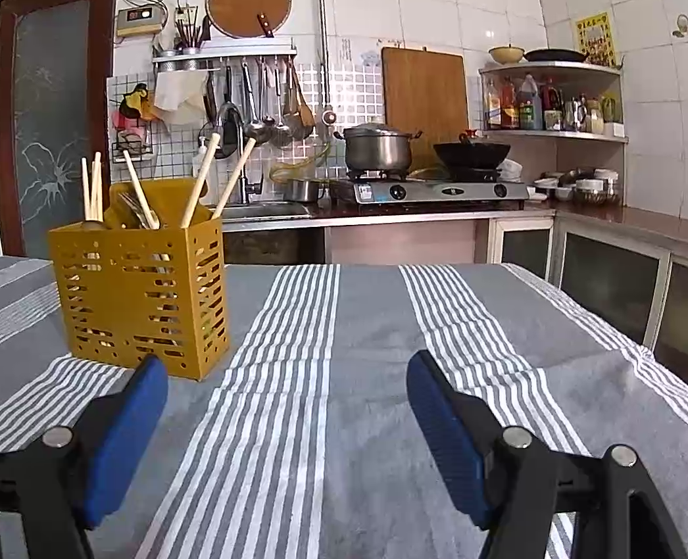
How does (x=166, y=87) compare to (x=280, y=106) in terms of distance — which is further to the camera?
(x=280, y=106)

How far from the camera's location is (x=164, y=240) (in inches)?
11.38

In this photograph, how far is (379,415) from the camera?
0.895 feet

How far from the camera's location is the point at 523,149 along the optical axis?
1.917 meters

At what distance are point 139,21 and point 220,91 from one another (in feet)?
1.616

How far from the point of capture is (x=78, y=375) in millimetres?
295

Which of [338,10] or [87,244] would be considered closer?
[87,244]

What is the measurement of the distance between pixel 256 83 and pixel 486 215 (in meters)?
1.023

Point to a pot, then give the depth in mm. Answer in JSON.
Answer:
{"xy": [379, 148], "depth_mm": 1335}

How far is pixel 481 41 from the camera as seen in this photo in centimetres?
172.1

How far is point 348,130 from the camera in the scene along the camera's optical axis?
4.548 feet

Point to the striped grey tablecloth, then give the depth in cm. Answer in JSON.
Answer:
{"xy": [350, 342], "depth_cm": 38.7}

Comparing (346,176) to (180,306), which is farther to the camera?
(346,176)

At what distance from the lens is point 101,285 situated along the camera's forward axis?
305 millimetres

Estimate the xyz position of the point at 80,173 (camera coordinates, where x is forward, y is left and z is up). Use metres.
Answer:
(1.432, 1.126, 0.449)

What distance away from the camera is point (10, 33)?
1.114 m

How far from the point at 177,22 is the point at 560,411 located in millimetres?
1771

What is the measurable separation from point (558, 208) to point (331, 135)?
97.9 cm

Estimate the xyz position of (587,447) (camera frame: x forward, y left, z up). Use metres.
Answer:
(0.216, -0.165, -0.112)

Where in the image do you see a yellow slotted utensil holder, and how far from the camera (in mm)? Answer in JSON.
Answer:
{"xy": [146, 300], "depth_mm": 304}
